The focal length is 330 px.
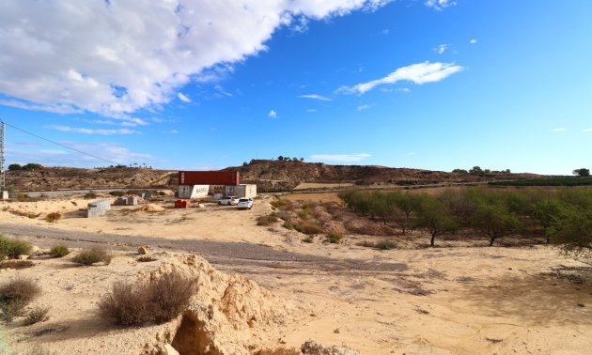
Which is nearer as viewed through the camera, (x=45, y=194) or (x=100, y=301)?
(x=100, y=301)

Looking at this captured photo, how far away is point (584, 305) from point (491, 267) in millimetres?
6705

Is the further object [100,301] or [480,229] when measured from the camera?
[480,229]

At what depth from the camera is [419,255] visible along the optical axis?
24672mm

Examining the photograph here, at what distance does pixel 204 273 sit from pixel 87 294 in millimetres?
3406

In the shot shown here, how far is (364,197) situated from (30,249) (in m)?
45.4

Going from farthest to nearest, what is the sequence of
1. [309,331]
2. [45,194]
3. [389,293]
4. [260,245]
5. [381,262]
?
[45,194], [260,245], [381,262], [389,293], [309,331]

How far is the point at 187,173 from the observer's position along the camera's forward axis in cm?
6038

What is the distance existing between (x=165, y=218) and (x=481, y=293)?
33.0 meters

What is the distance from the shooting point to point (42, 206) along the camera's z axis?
39594 mm

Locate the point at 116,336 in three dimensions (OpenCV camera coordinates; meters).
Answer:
(-3.76, 3.34, 6.83)

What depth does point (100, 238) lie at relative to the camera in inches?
1002

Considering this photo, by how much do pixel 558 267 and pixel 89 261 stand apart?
26.4 m

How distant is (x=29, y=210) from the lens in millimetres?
37312

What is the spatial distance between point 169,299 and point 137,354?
4.88ft

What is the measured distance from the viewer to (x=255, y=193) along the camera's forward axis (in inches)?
2596

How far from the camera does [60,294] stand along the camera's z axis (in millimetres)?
9445

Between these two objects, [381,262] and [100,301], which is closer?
[100,301]

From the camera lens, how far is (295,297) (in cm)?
1404

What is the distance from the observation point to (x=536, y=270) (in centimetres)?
2003

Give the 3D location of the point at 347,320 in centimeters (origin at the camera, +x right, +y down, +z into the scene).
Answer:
(188, 525, 1192)

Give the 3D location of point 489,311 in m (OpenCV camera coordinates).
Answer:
(8.18, 5.67, 13.79)

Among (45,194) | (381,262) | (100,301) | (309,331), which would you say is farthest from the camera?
(45,194)
